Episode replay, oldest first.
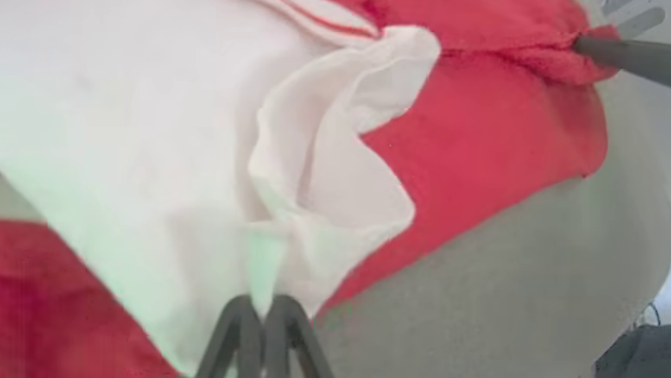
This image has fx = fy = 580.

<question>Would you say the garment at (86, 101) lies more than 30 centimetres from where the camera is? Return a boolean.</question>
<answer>False</answer>
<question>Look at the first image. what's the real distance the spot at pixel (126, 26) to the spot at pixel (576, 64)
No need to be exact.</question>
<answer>32 centimetres</answer>
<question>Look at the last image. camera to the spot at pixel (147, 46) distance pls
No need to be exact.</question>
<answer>16 centimetres</answer>
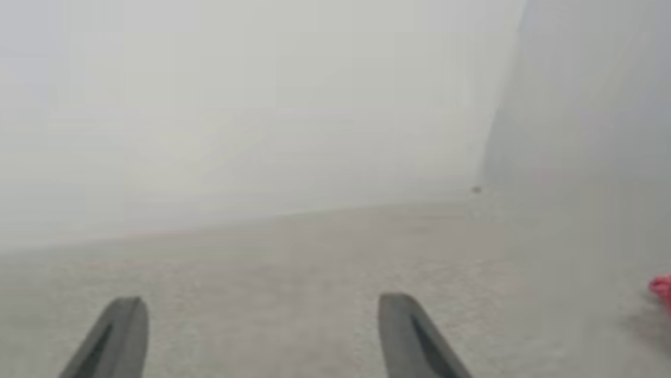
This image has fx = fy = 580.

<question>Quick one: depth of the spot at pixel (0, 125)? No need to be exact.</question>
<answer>41 centimetres</answer>
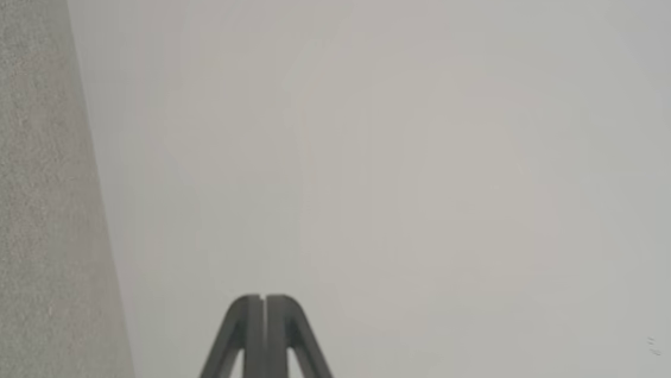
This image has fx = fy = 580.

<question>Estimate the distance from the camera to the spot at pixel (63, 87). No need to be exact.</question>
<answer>34 centimetres</answer>
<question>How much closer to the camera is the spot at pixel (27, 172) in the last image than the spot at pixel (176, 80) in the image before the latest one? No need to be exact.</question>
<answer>19 centimetres</answer>
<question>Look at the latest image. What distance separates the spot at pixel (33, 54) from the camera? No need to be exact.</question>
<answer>30 centimetres</answer>
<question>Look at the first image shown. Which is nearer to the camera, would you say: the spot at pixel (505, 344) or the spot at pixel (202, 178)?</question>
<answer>The spot at pixel (202, 178)</answer>
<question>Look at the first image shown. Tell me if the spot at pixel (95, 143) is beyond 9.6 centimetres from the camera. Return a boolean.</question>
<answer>True</answer>
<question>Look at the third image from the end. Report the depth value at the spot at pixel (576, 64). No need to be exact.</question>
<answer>39 centimetres</answer>
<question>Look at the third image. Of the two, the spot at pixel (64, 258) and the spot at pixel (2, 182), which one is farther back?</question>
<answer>The spot at pixel (64, 258)</answer>
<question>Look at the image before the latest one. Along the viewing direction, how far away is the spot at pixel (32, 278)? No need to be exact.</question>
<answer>27 centimetres</answer>
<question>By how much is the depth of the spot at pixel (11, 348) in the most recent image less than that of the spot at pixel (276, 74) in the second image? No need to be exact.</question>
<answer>27 centimetres</answer>
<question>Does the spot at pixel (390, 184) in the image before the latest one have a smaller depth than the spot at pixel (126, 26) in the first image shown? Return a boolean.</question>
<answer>False</answer>
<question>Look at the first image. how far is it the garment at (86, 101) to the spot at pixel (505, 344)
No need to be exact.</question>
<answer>24 centimetres</answer>
